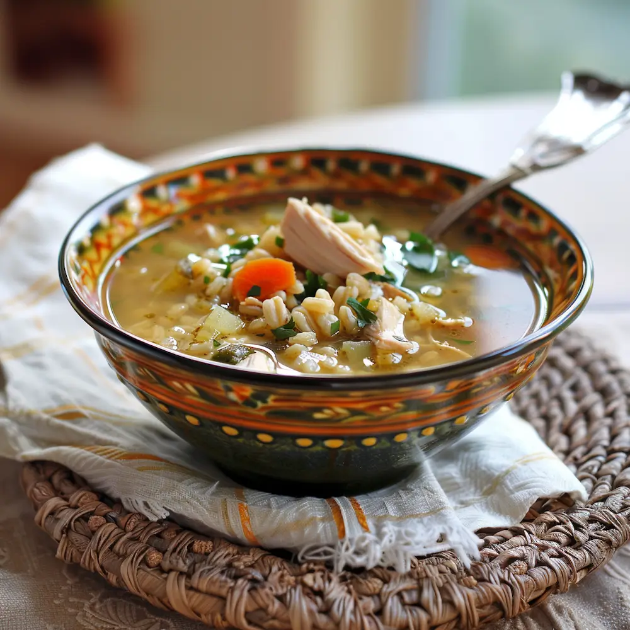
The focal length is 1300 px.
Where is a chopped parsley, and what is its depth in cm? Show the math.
Location: (237, 249)
Edges: (219, 261), (257, 237)
Span in the image = sqrt((257 - 219)^2 + (261 - 237)^2) = 45 px
Actual span: about 1.5 cm
Depth = focal length * actual span / span in the image = 1300 * 1.5 / 45 = 43.3 cm
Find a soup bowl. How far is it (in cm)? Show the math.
Location: (320, 406)
Edges: (74, 307), (566, 326)
Span in the image = sqrt((566 - 74)^2 + (326 - 307)^2) = 492 px
Actual span: about 14.2 cm
Depth = focal length * actual span / span in the image = 1300 * 14.2 / 492 = 37.5 cm
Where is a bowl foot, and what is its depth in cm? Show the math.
Location: (317, 486)
Edges: (232, 480), (412, 472)
Span in the image = sqrt((412 - 232)^2 + (480 - 472)^2) = 180 px
Actual span: about 5.5 cm
Depth = focal length * actual span / span in the image = 1300 * 5.5 / 180 = 39.7 cm
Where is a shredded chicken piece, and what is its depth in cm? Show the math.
Location: (323, 243)
Edges: (283, 218), (381, 273)
Span in the image = sqrt((381 - 283)^2 + (273 - 218)^2) = 112 px
Actual span: about 3.6 cm
Depth = focal length * actual span / span in the image = 1300 * 3.6 / 112 = 41.8 cm
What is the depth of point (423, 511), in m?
0.384
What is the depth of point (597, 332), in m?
0.498
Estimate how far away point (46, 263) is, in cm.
51.0
